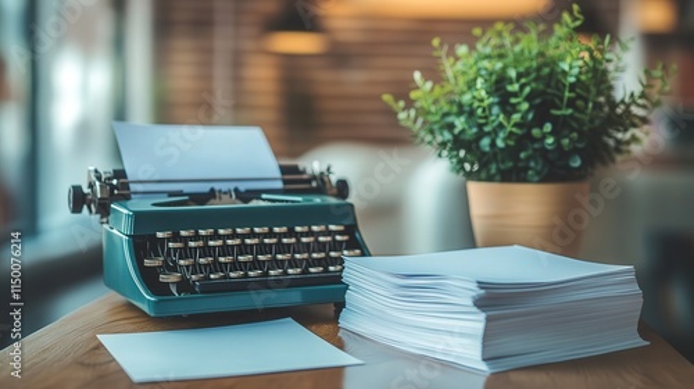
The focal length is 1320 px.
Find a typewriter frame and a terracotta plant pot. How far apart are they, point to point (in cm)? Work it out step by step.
Typewriter frame: pixel (211, 218), depth ≈ 140.1 cm
Terracotta plant pot: pixel (529, 214), depth ≈ 156.3 cm
Difference in the image plane ≈ 36.0 cm
Depth difference = 156.3 - 140.1 = 16.2 cm
Total distance = sqrt(difference in the image plane^2 + depth difference^2) = sqrt(36.0^2 + 16.2^2) = 39.5 cm
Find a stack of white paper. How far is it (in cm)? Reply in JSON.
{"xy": [493, 304], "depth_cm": 120.4}
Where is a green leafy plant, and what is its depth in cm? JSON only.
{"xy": [529, 103], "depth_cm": 156.3}
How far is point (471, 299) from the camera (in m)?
1.195
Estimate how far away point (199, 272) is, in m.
1.365
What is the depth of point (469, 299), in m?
1.197
